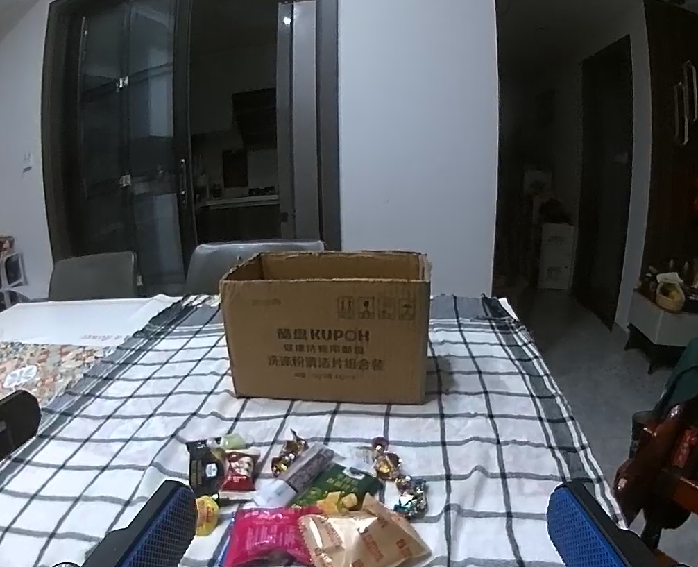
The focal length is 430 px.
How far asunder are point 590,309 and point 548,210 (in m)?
0.979

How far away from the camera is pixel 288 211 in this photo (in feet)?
6.234

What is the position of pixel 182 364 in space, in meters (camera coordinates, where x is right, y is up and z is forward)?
(-0.255, -0.116, 0.607)

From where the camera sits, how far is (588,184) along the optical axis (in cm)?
309.4

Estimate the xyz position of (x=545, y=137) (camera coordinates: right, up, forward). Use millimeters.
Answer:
(1791, 1444, 3571)

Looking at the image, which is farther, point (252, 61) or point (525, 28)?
point (252, 61)

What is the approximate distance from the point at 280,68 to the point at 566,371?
2068mm

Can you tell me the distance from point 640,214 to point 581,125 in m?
1.309

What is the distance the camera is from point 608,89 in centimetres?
253.5

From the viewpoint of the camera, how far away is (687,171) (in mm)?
1907

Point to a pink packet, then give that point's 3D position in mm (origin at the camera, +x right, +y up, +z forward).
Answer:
(266, 536), at (-62, -178, 264)

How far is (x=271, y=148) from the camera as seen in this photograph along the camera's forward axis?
152.94 inches

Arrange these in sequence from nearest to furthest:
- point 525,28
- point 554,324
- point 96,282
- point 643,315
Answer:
point 96,282
point 643,315
point 554,324
point 525,28

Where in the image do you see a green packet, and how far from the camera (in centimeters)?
(338, 487), 33.3 centimeters

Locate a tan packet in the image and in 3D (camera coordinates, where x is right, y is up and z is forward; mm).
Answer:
(359, 547), at (5, -174, 245)

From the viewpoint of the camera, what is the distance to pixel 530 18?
2.845m

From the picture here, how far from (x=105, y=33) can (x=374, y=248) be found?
5.899 ft

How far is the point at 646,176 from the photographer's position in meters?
2.098

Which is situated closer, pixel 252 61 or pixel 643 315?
pixel 643 315

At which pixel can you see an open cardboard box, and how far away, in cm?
(328,329), 46.1 cm

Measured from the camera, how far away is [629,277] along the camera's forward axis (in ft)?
7.716
